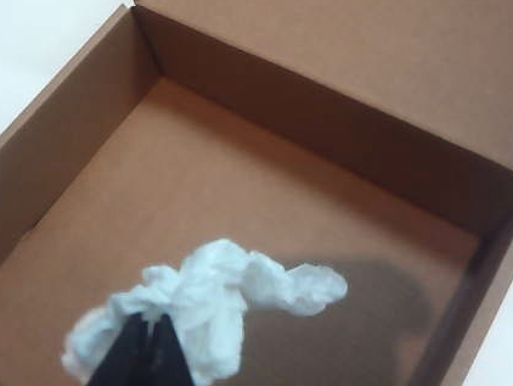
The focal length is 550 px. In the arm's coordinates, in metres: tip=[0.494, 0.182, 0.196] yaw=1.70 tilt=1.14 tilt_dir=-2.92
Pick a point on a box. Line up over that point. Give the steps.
Box: pixel (338, 79)
Where the gripper would land: (182, 363)
Gap right in the image ≈ 0.045 m
Gap up in the image ≈ 0.121 m
Image right, in the arm's axes = (cos(yaw), sin(yaw)) = (cos(1.70), sin(1.70)) = (-0.129, 0.992)
Image up, in the arm's axes = (-sin(yaw), cos(yaw)) = (-0.992, -0.129)
Move = gap right · image right + gap up · image up = 0.045 · (-0.129, 0.992) + 0.121 · (-0.992, -0.129) = (-0.126, 0.029) m
New position = tip + move = (0.494, 0.182) + (-0.126, 0.029) = (0.368, 0.211) m
Distance to move = √((-0.126)² + 0.029²) = 0.129 m
Lined up already (within 0.02 m)? 0.129 ≥ 0.02, so no
